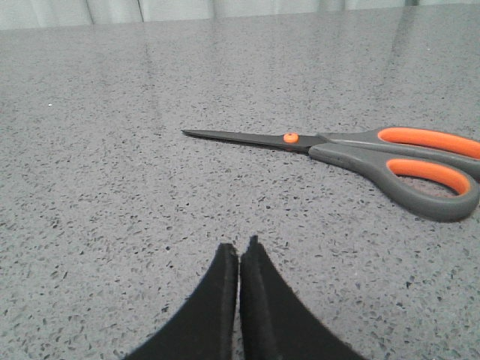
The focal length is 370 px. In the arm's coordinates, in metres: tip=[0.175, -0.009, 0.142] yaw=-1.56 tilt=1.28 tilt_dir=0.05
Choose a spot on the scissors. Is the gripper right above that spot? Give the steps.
Scissors: at (360, 150)
Going straight down, the gripper lands at: (248, 340)
Offset right in the picture ≈ 0.072 m
Offset up in the picture ≈ 0.116 m
Picture right, in the arm's axes = (cos(yaw), sin(yaw)) = (cos(-1.56), sin(-1.56)) = (0.011, -1.000)
Picture up, in the arm's axes = (-sin(yaw), cos(yaw)) = (1.000, 0.011)
Move = offset right · picture right + offset up · picture up = 0.072 · (0.011, -1.000) + 0.116 · (1.000, 0.011) = (0.117, -0.071) m
Target = tip + move = (0.175, -0.009) + (0.117, -0.071) = (0.292, -0.080) m
Distance to move = √(0.117² + (-0.071)²) = 0.137 m
Lined up (within 0.02 m)? 0.137 ≥ 0.02, so no
